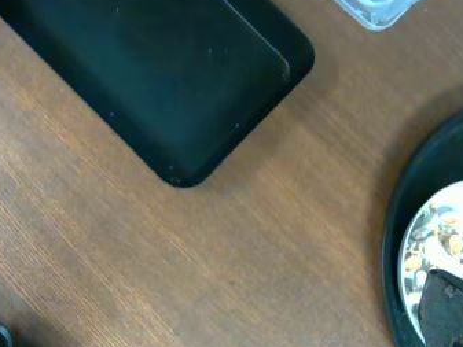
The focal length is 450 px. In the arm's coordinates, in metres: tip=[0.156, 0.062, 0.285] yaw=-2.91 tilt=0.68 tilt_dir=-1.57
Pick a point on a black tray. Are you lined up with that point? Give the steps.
Black tray: at (142, 15)
Going straight down, the gripper lands at: (140, 246)
Offset right in the picture ≈ -0.009 m
Offset up in the picture ≈ 0.216 m
Picture right, in the arm's axes = (cos(yaw), sin(yaw)) = (cos(-2.91), sin(-2.91)) = (-0.973, -0.230)
Picture up, in the arm's axes = (-sin(yaw), cos(yaw)) = (0.230, -0.973)
Move = offset right × picture right + offset up × picture up = -0.009 × (-0.973, -0.230) + 0.216 × (0.230, -0.973) = (0.058, -0.208) m
New position = tip + move = (0.156, 0.062) + (0.058, -0.208) = (0.214, -0.146) m
Length of the move = √(0.058² + (-0.208)²) = 0.216 m
Lined up (within 0.02 m)? 0.216 ≥ 0.02, so no
